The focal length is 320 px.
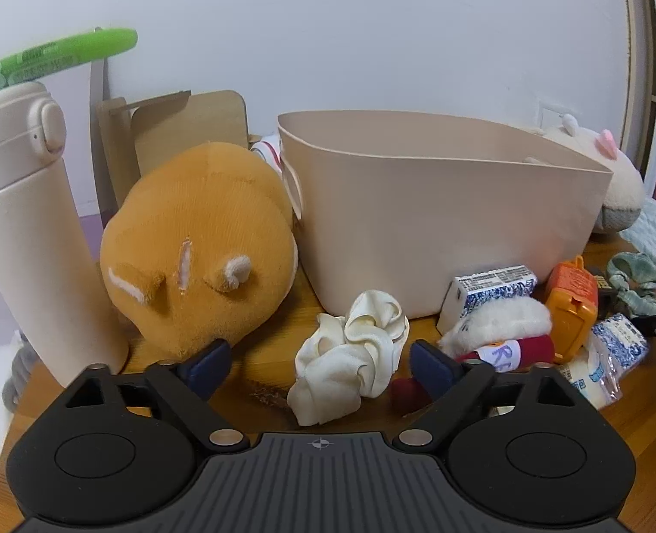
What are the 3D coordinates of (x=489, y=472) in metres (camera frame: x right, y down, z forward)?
(0.031, 0.039, 0.046)

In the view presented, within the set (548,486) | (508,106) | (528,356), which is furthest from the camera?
(508,106)

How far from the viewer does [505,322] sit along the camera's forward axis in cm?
14.9

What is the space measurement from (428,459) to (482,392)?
0.111ft

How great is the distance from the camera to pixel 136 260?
5.00 inches

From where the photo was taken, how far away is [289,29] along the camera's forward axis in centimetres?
37.5

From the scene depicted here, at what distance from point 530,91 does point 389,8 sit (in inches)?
12.74

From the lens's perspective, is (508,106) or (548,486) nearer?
(548,486)

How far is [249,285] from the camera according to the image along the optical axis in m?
0.15

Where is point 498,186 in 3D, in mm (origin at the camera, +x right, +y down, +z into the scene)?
(93, -43, 153)

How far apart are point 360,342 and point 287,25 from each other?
0.46 m

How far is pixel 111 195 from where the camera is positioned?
0.38 meters

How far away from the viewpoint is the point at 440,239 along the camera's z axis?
16.7 cm

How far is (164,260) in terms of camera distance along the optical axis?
129 mm

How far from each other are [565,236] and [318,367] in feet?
0.71

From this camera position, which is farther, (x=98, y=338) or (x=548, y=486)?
(x=98, y=338)

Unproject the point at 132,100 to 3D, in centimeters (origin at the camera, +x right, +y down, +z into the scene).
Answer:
(-30.3, -26.0, 38.3)

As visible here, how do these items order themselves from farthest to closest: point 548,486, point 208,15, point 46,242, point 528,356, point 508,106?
point 508,106 > point 208,15 > point 528,356 > point 46,242 > point 548,486

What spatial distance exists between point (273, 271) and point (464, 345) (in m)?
0.11

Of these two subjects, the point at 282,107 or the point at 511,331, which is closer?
the point at 511,331

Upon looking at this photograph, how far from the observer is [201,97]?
360 mm

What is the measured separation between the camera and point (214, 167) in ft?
0.58

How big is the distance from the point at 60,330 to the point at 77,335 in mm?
11
